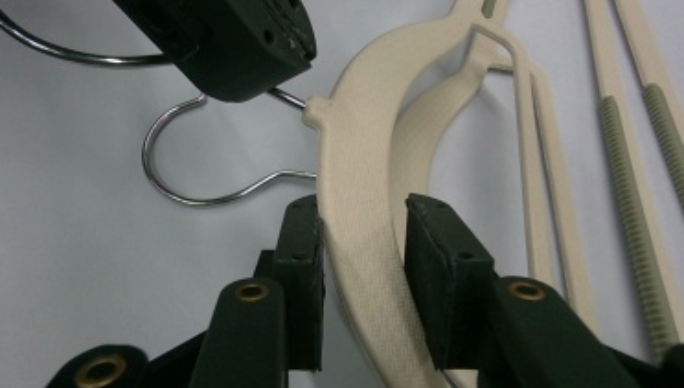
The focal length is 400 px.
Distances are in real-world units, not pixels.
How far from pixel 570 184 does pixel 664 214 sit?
0.03 m

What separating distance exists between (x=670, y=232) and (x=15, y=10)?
276 mm

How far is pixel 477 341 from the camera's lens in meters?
0.07

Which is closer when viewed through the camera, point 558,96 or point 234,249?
point 234,249

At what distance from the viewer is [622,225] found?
14.3cm

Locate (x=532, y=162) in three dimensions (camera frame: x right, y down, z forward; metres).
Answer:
(0.072, -0.012, 0.153)

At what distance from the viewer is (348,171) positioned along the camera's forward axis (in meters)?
0.09

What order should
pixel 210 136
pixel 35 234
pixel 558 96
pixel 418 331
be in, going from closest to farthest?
pixel 418 331
pixel 35 234
pixel 210 136
pixel 558 96

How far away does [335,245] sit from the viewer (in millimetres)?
81

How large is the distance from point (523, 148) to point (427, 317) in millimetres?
105

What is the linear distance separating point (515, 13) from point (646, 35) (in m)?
0.06

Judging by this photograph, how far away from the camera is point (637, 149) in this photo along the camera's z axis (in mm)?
162

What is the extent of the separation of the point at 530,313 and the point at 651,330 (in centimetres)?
9.7

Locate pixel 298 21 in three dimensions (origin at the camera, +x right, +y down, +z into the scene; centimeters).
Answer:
(-0.9, -3.6, 8.4)

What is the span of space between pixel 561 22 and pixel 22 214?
0.24 metres

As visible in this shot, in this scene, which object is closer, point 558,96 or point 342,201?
point 342,201

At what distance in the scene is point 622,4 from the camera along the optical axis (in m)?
0.21

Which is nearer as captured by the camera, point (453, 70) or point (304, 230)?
point (304, 230)

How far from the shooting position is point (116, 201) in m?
0.13

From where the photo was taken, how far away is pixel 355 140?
0.302 ft

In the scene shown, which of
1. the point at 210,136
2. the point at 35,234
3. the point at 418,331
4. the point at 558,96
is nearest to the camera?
the point at 418,331

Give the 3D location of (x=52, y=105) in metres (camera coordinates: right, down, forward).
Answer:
(-0.108, -0.033, 0.146)

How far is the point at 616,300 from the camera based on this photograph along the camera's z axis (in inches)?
5.04
